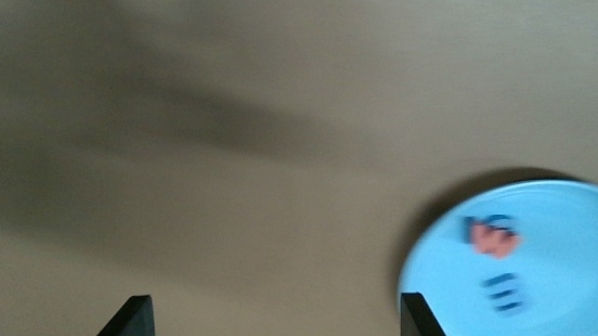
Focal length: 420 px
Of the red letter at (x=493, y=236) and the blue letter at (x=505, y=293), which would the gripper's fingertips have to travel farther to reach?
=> blue letter
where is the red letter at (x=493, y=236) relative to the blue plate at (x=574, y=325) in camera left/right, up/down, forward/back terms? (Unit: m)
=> left 0.083 / up 0.081 / back 0.033
